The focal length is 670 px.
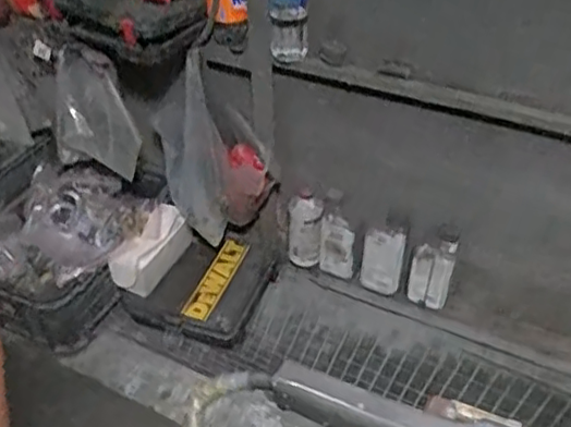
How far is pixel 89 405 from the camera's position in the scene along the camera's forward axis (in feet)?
4.433

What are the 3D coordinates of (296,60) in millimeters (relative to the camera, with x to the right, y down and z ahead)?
(22, -285, 1275)

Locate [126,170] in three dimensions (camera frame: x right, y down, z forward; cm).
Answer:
(-33.8, -9.1, 144.9)

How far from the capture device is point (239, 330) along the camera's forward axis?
1455 millimetres

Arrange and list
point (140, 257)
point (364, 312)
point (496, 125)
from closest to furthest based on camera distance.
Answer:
point (496, 125) → point (140, 257) → point (364, 312)

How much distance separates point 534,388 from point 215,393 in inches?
38.63

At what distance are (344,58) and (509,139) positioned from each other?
1.156 ft

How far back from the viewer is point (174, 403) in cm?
133.4

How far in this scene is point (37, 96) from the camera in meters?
1.433

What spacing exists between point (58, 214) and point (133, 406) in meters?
0.438

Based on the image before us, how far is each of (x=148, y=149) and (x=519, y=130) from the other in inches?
31.82

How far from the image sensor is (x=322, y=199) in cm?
146.5

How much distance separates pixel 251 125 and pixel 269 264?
39.1 cm

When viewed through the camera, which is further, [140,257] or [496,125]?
[140,257]

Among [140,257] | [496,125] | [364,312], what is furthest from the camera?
[364,312]

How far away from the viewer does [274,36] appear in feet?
4.158

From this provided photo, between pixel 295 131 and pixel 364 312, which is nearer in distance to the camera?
pixel 295 131

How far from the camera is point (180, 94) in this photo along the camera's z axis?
4.533ft

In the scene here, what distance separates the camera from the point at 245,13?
1265 mm

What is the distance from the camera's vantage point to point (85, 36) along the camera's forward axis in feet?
4.154

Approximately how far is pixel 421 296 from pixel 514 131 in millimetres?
409

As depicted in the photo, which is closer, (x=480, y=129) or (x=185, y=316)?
(x=480, y=129)

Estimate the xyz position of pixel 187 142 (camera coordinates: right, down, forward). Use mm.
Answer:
(-204, -149, 1425)
